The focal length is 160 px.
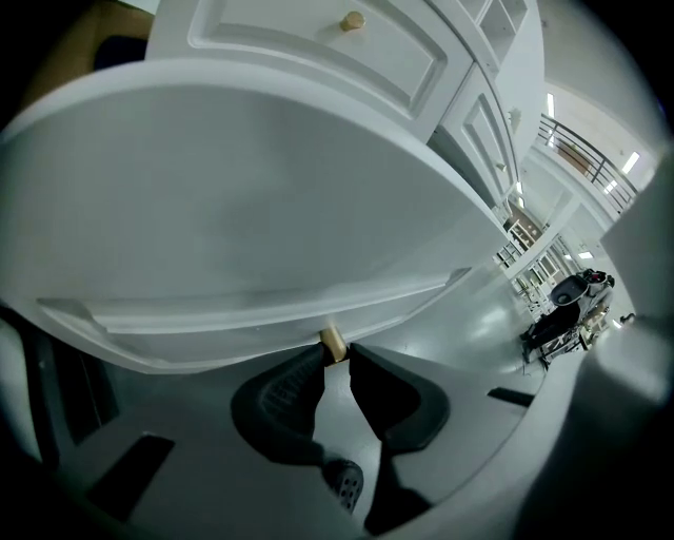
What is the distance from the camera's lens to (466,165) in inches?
11.80

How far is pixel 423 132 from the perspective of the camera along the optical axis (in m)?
0.187

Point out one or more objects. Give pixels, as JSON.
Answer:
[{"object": "drawer", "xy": [263, 210]}]

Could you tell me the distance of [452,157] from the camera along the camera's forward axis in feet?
1.031
